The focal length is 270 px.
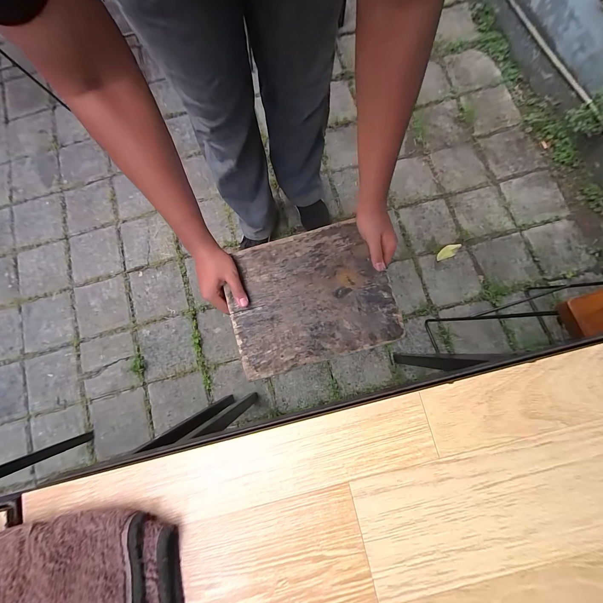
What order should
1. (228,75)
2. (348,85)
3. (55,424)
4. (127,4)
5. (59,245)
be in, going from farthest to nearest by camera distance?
(348,85) > (59,245) > (55,424) > (228,75) > (127,4)

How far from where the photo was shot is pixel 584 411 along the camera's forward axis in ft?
0.799

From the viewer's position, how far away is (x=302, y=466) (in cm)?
23.8

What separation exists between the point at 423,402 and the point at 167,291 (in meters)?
1.009

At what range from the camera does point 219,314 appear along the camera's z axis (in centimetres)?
102.9

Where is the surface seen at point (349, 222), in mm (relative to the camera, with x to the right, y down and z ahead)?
(90, -149, 516)

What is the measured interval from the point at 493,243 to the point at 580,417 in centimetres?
101.3

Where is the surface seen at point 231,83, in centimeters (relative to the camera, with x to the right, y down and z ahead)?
(-14.3, -44.4, 55.7)

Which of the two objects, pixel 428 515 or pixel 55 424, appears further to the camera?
pixel 55 424

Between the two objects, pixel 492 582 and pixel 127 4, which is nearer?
pixel 492 582

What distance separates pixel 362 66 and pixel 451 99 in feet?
3.851

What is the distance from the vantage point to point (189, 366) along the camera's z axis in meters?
0.986

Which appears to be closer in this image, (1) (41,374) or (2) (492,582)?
(2) (492,582)

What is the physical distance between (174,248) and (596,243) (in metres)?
1.617

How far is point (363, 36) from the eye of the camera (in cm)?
33.2

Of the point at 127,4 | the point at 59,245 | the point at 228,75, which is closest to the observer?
the point at 127,4

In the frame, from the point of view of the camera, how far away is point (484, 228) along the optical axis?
1074 millimetres

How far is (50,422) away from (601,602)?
1.376 metres

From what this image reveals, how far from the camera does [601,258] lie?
3.384 feet

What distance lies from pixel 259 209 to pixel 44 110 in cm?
122.3

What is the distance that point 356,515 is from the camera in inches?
9.12

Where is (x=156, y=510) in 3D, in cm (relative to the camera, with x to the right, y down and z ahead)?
(-12.4, 17.9, 23.4)

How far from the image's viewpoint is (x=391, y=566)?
0.224 m
